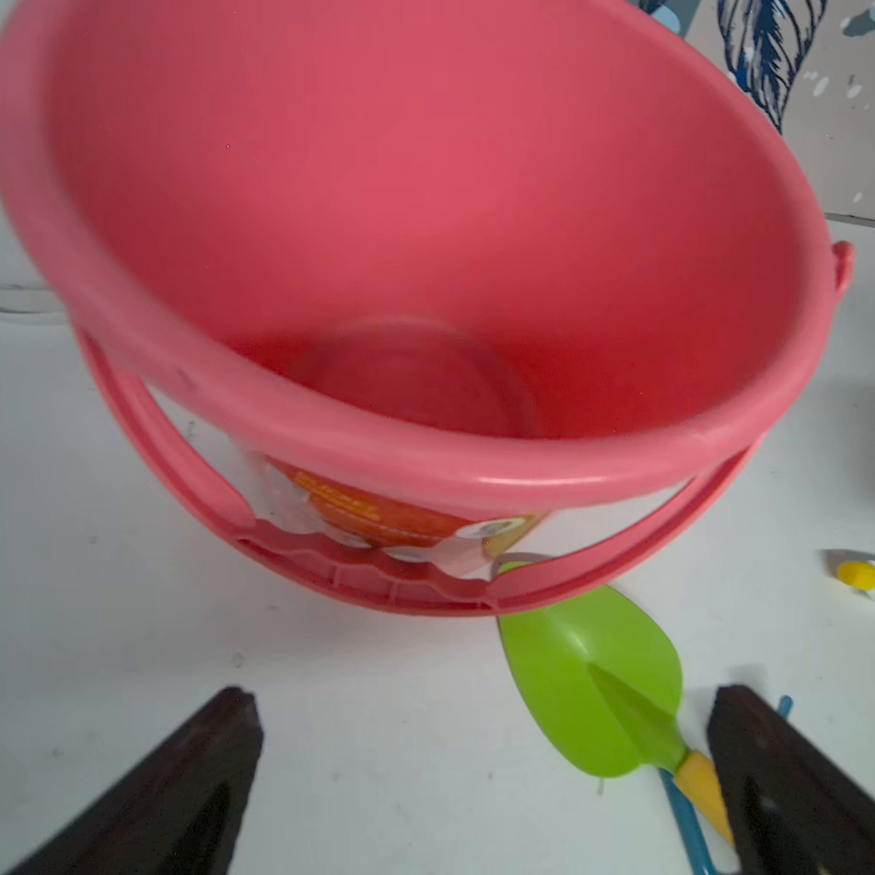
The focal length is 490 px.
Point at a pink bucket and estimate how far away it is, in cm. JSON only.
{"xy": [449, 241], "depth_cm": 26.6}
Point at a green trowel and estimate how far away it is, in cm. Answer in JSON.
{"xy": [595, 663], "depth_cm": 24.5}
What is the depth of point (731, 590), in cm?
28.5
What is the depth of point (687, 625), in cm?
26.9
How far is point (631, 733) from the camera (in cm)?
23.2
